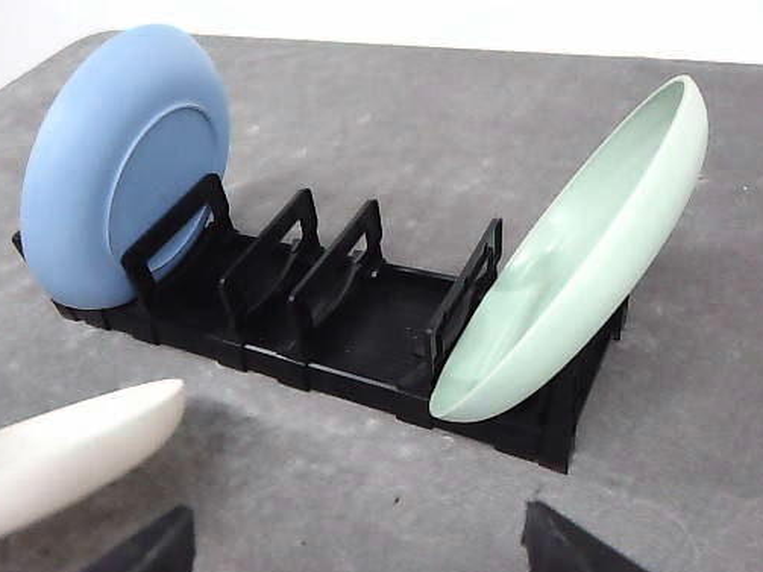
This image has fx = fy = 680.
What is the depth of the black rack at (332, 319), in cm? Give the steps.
True size: about 12.9 cm
Edge pixels: (315, 388), (374, 200)
Size in pixels = sqrt((374 - 315)^2 + (388 - 200)^2) = 197 px
Distance = focal length * true size / size in pixels = 680 * 12.9 / 197 = 44.5 cm
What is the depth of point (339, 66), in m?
0.767
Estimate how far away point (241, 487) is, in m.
0.405
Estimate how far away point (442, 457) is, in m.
0.395
